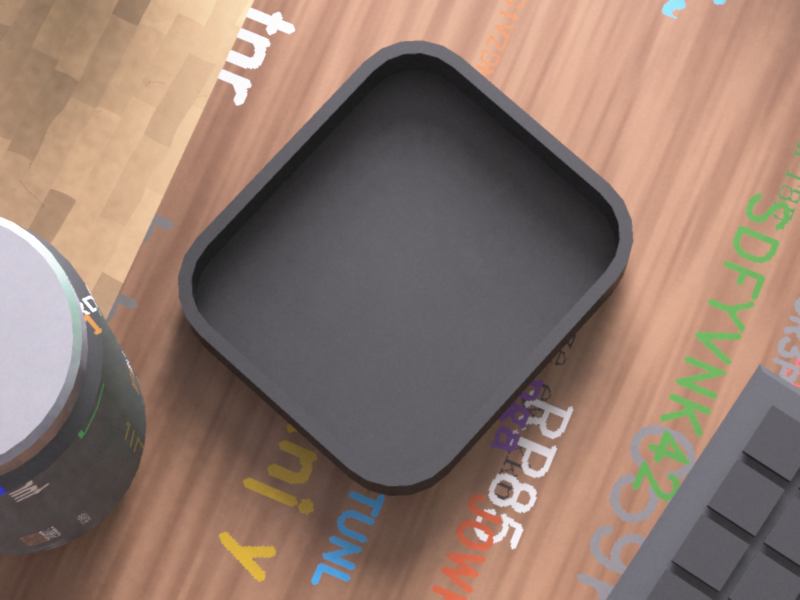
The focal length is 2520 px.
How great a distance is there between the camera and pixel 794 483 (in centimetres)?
72.5

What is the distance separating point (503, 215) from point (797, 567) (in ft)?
0.445

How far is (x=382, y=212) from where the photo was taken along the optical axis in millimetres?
756

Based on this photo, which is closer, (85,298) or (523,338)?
(85,298)

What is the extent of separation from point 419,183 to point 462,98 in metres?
0.030

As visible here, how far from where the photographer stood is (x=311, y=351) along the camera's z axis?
29.39 inches

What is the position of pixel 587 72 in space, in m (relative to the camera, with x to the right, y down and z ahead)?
(0.057, -0.069, 0.768)

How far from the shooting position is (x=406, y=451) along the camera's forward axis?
740mm

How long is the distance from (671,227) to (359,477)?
122 mm

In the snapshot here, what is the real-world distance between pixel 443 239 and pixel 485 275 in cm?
1.7

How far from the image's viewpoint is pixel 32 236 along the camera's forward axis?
62.8 centimetres

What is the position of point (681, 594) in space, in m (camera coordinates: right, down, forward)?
(0.080, 0.084, 0.716)

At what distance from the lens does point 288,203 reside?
0.757m

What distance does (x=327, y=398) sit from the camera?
743mm

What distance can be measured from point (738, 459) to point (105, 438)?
0.608 feet

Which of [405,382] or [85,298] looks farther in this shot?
[405,382]

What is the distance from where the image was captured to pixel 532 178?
758 millimetres

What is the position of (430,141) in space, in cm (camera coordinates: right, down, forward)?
(0.9, -4.8, 76.1)

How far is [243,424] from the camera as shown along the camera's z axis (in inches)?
29.33

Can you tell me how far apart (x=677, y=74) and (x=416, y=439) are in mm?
138
